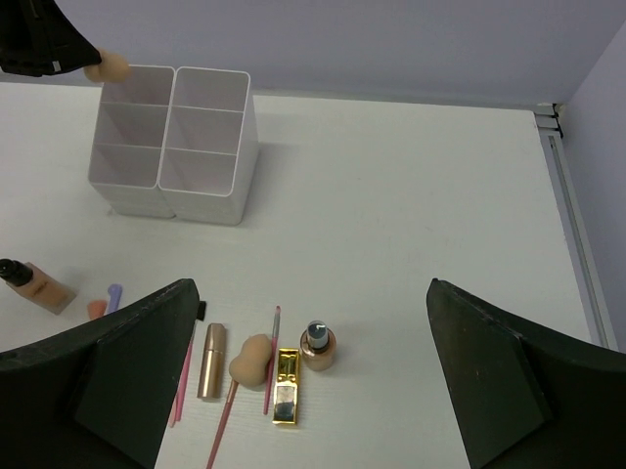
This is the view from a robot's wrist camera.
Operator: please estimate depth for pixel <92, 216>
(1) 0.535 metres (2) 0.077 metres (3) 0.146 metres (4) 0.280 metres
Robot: (1)
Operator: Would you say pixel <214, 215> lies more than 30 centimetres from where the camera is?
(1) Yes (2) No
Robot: (1)
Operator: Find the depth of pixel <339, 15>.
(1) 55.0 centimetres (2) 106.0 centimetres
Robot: (1)
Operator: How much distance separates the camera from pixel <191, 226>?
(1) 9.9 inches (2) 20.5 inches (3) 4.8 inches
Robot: (2)
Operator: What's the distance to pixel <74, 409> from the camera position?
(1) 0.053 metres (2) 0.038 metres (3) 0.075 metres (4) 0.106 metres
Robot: (3)
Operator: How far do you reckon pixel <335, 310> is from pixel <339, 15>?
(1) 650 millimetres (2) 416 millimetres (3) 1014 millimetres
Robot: (2)
